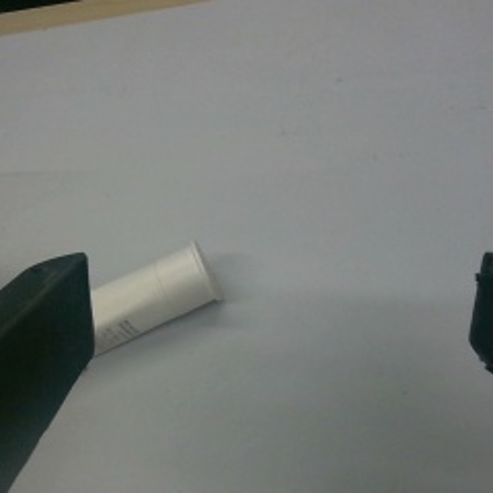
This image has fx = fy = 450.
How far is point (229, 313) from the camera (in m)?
0.185
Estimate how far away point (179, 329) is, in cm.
18.5
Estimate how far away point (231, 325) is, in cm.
18.1
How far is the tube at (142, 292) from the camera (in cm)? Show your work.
Actual span ≈ 2.4 cm
Edge pixels: (132, 271), (158, 325)
Span in pixels = √((158 - 132)² + (325 - 271)²) = 60 px
Depth = focal length · actual span / span in pixels = 450 · 2.4 / 60 = 18.0 cm
